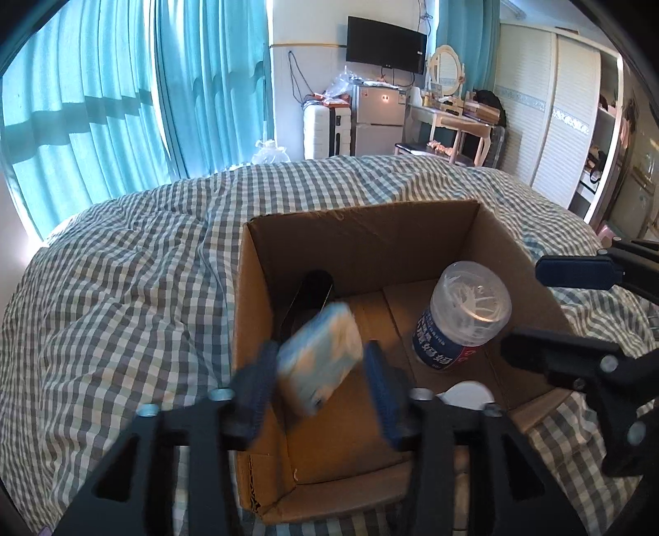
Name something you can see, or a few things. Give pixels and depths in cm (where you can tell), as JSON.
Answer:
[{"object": "open cardboard box", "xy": [363, 243], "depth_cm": 21.4}, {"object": "blue-and-white tissue pack", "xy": [319, 359]}]

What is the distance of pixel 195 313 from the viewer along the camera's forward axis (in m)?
0.237

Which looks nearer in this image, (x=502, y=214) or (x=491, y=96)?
(x=502, y=214)

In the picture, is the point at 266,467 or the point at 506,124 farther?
the point at 506,124

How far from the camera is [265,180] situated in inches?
16.35

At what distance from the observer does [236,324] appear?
0.122 m

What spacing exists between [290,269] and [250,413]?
0.154 meters

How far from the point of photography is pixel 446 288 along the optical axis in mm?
159

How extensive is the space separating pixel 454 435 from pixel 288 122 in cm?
217.0

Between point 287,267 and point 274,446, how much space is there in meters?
0.141

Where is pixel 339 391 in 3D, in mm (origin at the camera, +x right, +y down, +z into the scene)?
(16, 91, 200)

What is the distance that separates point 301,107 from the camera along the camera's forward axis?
5.479ft

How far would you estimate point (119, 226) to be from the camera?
334mm

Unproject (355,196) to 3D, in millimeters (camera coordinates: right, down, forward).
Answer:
(57, -138, 389)

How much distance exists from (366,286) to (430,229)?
0.286 ft

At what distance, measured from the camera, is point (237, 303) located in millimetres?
130

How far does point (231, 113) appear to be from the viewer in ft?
5.307
